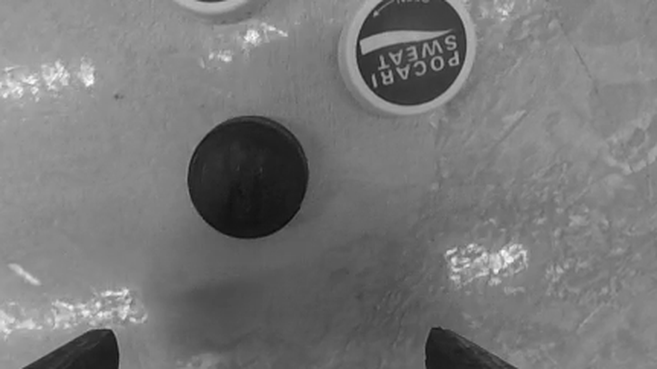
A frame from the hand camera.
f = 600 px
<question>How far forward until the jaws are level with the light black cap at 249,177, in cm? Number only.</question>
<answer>3</answer>
